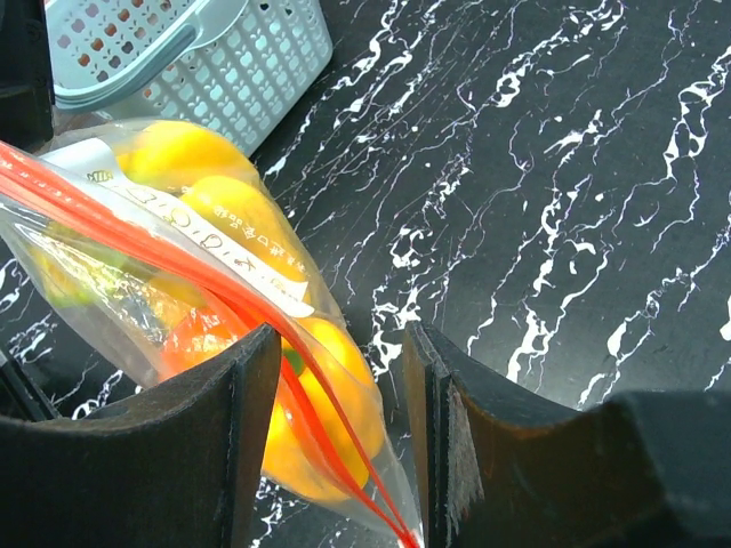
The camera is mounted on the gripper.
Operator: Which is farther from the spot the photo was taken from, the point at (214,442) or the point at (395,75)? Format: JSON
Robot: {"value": "point at (395,75)"}
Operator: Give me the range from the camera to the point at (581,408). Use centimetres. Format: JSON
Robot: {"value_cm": 31.9}
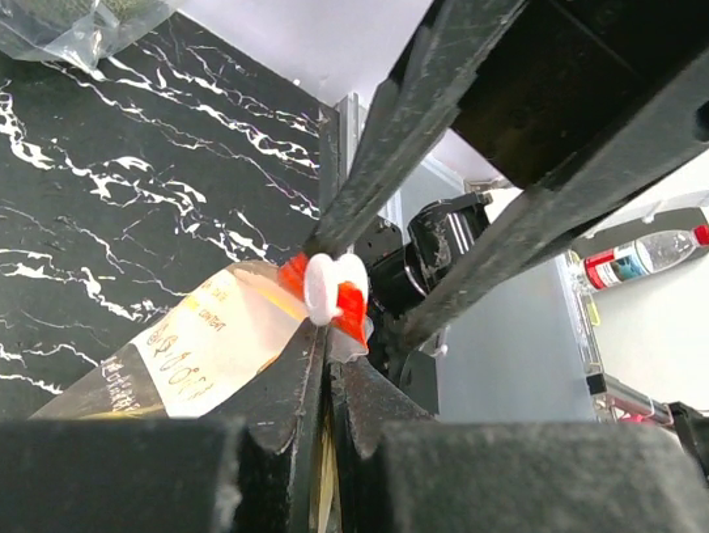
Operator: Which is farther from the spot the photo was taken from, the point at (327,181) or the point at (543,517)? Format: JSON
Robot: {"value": "point at (327,181)"}
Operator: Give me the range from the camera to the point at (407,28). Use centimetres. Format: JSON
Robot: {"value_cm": 60.1}
